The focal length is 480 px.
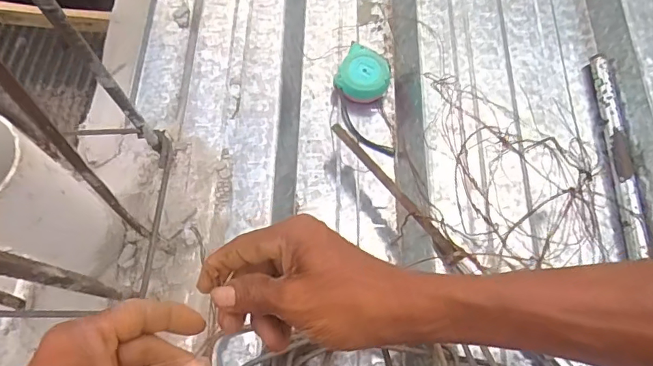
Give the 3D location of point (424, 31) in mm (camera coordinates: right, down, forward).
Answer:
(153, -237, 760)

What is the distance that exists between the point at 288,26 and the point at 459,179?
0.371 metres

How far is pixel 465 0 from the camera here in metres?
0.791

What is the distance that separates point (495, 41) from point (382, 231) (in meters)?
0.346

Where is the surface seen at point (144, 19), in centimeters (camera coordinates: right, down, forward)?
(-30.2, -27.2, 80.6)

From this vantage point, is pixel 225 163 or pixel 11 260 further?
pixel 225 163

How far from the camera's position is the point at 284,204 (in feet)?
2.179

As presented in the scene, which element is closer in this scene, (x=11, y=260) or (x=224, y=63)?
(x=11, y=260)

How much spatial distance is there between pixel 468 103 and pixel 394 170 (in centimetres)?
14.5

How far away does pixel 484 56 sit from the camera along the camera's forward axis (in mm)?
741

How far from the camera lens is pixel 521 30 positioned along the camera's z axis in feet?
2.759

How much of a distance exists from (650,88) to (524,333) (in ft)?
2.145

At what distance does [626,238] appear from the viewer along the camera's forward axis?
2.173 feet

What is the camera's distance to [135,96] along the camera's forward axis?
743 mm

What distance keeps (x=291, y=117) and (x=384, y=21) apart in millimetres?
263

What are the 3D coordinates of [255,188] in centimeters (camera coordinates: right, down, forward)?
(-9.3, 0.7, 63.2)

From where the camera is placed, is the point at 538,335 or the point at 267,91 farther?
the point at 267,91

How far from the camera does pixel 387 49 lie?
807 millimetres

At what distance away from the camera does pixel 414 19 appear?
77.4 cm

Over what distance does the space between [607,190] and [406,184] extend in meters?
0.298

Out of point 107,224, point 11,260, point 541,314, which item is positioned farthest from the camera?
point 107,224

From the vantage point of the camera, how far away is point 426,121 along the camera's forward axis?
0.686 m

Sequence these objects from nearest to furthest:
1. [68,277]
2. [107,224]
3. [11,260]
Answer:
[11,260] < [68,277] < [107,224]
